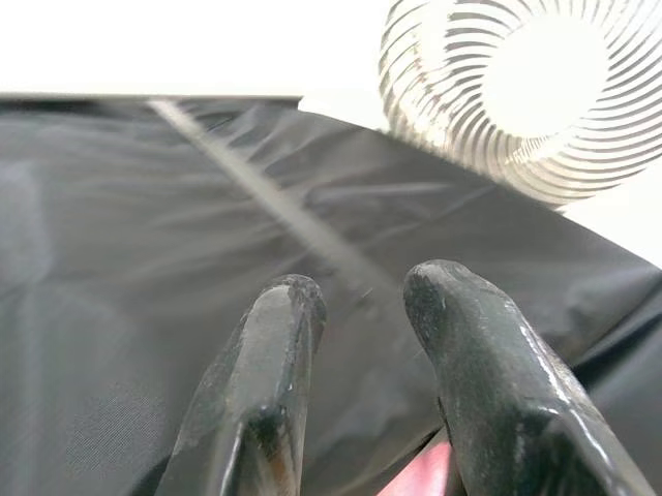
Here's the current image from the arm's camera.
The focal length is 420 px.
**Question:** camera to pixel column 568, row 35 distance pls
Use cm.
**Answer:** Around 31.1 centimetres

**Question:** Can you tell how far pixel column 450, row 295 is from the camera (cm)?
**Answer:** Around 7.8 centimetres

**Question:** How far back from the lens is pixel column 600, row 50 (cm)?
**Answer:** Around 30.7 centimetres

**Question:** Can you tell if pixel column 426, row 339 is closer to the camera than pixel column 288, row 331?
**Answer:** No

